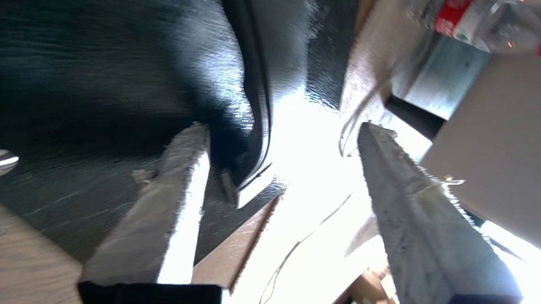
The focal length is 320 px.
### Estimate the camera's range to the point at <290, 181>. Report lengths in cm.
approximately 49.6 cm

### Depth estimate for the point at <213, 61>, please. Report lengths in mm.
approximately 274 mm

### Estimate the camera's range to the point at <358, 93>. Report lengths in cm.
approximately 48.1 cm

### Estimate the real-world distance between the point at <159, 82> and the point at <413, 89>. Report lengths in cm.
approximately 49.4 cm

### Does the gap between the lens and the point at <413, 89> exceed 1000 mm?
no

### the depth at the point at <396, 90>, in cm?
approximately 55.9 cm

